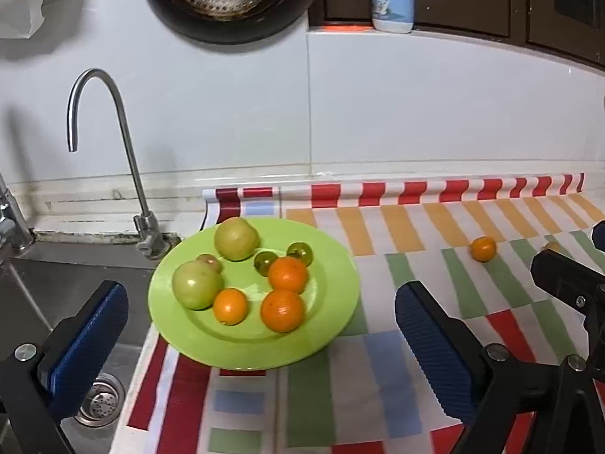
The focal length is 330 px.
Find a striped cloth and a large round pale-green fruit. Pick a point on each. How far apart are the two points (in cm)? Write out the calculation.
Striped cloth: at (287, 443), depth ~ 19.1 cm
Large round pale-green fruit: at (237, 238), depth ~ 35.9 cm
Difference across the image ~ 14.3 cm
Depth difference = 35.9 - 19.1 = 16.8 cm
Total distance = sqrt(difference across the image**2 + depth difference**2) = sqrt(14.3**2 + 16.8**2) = 22.1 cm
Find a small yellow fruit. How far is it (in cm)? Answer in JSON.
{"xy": [482, 248], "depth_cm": 32.7}
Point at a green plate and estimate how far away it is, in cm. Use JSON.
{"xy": [248, 344], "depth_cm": 26.9}
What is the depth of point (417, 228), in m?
0.409
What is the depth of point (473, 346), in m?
0.066
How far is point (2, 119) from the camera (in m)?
0.444
